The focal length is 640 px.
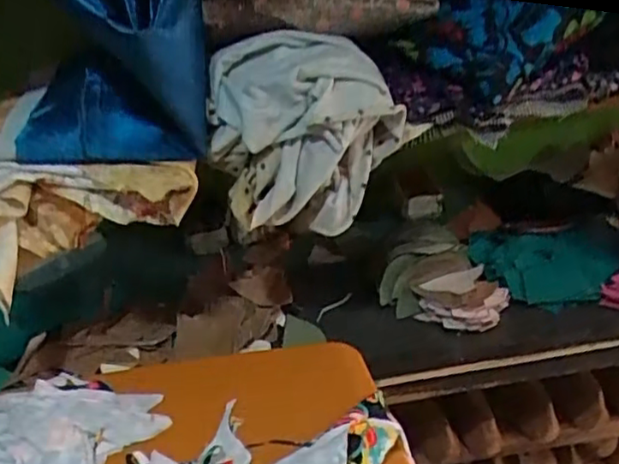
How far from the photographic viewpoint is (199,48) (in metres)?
0.559

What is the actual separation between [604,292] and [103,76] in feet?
2.032

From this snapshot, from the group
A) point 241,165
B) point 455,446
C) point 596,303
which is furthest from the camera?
point 455,446

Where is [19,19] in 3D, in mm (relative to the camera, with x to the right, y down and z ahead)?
(-320, -235, 700)

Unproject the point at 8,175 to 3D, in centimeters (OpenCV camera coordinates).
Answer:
(-27.9, -5.3, 58.8)

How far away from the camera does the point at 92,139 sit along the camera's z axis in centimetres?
63.9

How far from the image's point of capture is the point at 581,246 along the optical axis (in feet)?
2.800

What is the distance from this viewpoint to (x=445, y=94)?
0.638 metres

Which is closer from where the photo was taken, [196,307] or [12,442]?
[12,442]

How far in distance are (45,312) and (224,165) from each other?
390 mm

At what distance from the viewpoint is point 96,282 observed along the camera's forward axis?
0.856m

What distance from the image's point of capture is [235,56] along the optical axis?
0.640 metres

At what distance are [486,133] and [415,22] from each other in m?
0.141

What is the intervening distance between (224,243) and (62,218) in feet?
1.281

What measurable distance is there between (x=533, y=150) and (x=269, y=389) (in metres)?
0.668

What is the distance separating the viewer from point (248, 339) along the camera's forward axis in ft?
2.538

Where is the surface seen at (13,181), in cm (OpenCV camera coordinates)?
(-27.6, -4.7, 59.1)

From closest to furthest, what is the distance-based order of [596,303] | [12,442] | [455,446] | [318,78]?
[12,442] → [318,78] → [596,303] → [455,446]

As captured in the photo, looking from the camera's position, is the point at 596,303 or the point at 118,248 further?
the point at 118,248

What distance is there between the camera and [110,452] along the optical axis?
1.710 ft

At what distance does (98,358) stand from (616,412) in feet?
2.295

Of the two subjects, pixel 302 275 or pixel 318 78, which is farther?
pixel 302 275

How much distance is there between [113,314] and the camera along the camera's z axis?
0.838 m
